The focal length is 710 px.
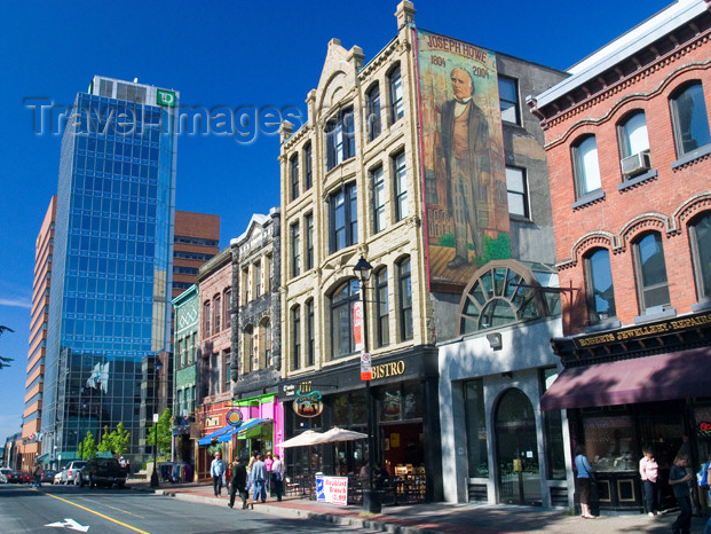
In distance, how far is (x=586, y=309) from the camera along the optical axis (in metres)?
17.9

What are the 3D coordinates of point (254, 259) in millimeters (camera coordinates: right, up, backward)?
(-5476, 404, -38491)

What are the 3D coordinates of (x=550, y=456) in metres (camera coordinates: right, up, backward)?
(5.21, -5.08, -18.95)

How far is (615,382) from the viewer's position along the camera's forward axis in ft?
52.7

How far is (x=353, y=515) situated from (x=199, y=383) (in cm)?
2805

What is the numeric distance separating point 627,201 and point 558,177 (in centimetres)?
259

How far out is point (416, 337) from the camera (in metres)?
23.7

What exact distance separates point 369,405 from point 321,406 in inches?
313

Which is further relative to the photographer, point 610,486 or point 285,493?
point 285,493

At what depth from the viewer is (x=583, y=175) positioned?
62.0ft

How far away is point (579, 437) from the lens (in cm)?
1777

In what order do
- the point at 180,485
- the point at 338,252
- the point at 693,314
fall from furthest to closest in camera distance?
the point at 180,485
the point at 338,252
the point at 693,314

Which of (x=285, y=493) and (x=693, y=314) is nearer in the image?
(x=693, y=314)

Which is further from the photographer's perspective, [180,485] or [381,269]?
[180,485]

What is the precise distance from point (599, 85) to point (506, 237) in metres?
8.21

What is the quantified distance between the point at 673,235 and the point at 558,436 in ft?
20.4

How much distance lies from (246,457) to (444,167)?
68.6 feet

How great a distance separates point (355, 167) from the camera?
94.0 feet

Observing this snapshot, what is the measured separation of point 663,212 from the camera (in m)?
16.2

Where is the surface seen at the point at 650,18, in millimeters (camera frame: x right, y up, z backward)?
(8873, 7446, -21230)

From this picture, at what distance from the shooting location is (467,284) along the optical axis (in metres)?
22.8

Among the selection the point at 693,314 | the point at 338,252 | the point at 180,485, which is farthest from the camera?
the point at 180,485

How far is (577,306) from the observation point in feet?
59.5
